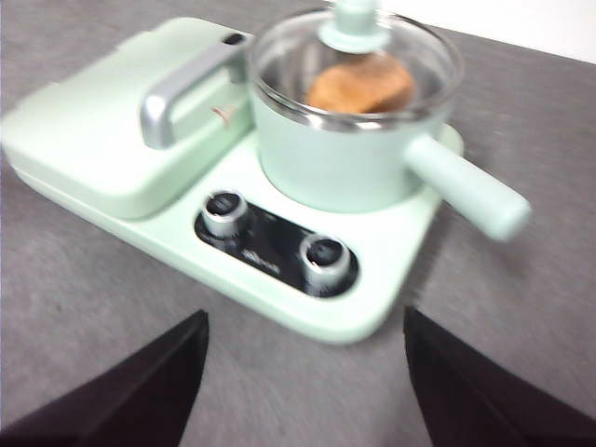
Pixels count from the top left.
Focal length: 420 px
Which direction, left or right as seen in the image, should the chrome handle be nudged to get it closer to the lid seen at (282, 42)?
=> right
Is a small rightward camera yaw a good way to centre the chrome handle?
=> no
